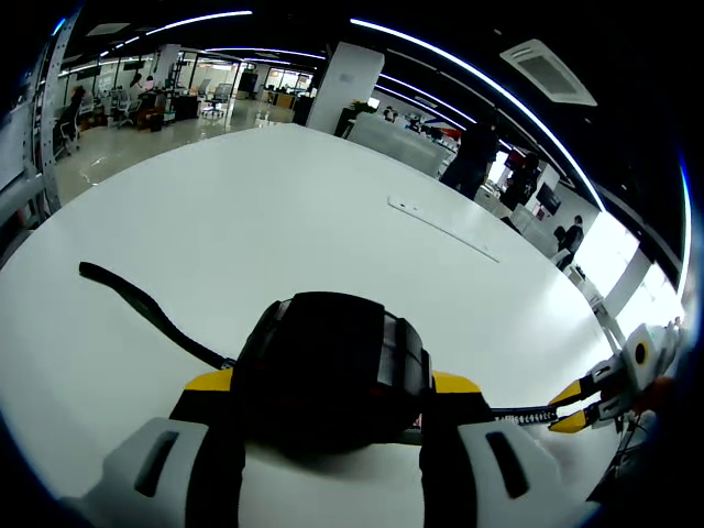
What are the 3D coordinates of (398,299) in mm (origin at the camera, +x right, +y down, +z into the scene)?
(55, 31, 230)

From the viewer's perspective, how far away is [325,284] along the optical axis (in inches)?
8.29

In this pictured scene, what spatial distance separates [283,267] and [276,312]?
12.1cm

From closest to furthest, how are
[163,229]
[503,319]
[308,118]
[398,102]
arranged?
1. [163,229]
2. [503,319]
3. [308,118]
4. [398,102]

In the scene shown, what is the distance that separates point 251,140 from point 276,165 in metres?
0.192

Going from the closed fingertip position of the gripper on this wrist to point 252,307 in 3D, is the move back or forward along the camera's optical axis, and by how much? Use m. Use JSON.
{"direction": "forward", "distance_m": 0.049}

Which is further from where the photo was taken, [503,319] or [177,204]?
[503,319]

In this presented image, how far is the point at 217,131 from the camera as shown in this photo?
2856mm

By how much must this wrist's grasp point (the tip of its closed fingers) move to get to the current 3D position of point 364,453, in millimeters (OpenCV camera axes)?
(9, 56, -6)

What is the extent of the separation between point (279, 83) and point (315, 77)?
1082mm

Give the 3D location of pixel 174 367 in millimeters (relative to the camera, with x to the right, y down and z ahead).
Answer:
(-106, 62, 106)

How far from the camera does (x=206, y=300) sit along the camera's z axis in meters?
0.151

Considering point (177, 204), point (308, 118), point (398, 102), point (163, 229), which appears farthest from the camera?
point (398, 102)

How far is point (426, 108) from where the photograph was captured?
474.3 cm

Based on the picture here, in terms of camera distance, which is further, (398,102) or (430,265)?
(398,102)

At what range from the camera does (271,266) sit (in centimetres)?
20.3

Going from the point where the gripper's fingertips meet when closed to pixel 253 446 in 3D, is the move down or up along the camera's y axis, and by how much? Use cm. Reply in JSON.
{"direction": "down", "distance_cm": 4.0}

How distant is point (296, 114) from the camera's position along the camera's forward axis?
4399mm

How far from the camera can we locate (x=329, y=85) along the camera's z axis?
12.969 ft

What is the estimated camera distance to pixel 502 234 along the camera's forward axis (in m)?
0.711

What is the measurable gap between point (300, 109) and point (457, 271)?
552.7 cm

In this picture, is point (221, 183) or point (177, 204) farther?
point (221, 183)

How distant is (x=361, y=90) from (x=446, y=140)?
7.730ft

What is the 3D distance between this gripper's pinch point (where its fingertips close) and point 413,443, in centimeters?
7.4

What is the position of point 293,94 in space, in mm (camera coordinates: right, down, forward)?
(-1321, -4472, 4616)

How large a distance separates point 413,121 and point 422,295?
6.204 meters

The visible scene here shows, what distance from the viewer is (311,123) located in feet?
14.556
